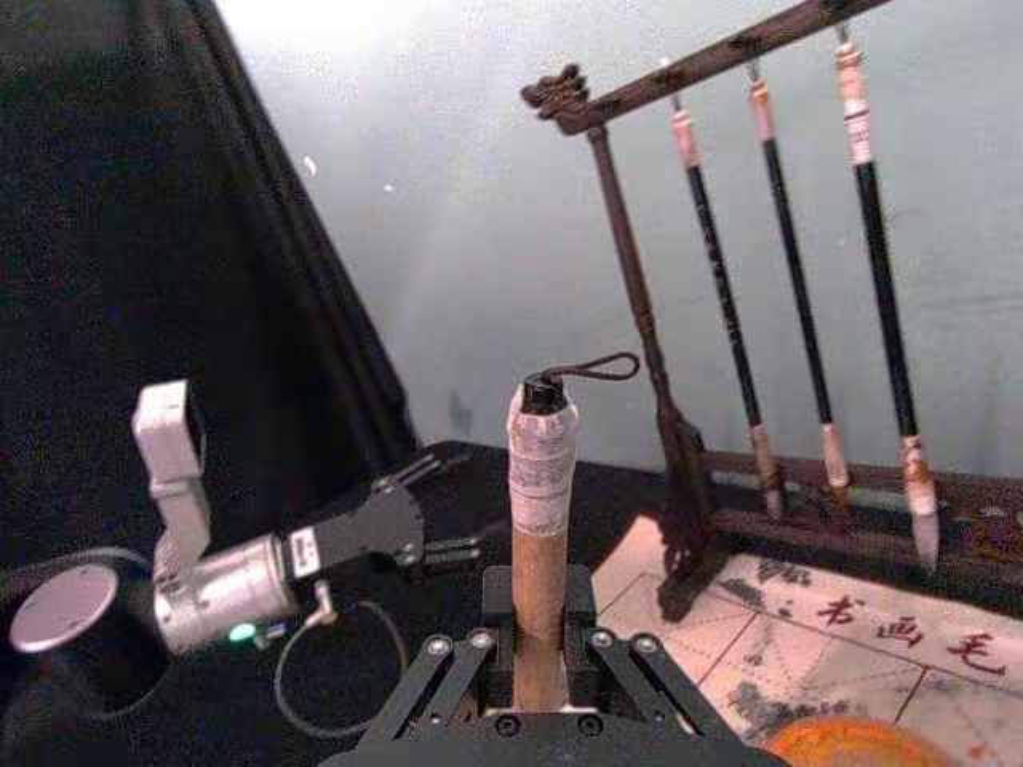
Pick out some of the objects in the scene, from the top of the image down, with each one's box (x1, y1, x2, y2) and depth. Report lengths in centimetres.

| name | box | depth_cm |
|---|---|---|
| dark wooden brush rack | [523, 0, 1023, 617] | 44.2 |
| black calligraphy brush | [836, 24, 940, 572] | 31.4 |
| black calligraphy brush | [748, 62, 849, 532] | 34.7 |

